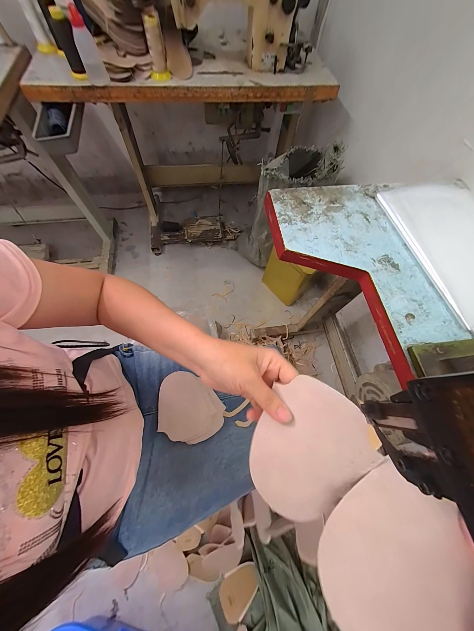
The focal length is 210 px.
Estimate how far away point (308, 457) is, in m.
0.18
